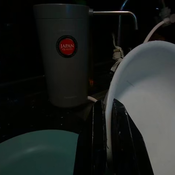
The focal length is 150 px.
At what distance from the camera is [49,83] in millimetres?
396

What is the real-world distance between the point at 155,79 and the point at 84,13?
0.25 meters

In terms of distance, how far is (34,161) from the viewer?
9.69 inches

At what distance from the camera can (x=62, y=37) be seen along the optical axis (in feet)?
1.07

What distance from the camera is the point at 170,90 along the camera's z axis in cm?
14.8

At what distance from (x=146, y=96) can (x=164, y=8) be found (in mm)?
470

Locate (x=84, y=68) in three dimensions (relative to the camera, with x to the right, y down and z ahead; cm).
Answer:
(-0.9, -5.0, 39.1)

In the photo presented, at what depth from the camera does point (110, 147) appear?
3.08 inches

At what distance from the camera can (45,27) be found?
0.33 metres

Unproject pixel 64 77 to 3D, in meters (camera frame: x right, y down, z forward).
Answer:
(-0.057, -0.024, 0.375)

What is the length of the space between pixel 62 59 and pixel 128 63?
26.7 centimetres

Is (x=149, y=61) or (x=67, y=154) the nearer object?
(x=149, y=61)

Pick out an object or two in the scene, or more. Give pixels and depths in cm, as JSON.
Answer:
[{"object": "grey tumbler", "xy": [63, 50], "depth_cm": 34.0}]

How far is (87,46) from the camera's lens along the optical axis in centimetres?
36.7

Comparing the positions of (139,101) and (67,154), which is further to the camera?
(67,154)

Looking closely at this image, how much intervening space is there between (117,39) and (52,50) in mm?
288

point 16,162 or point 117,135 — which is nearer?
point 117,135

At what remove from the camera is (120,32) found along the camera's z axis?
20.59 inches
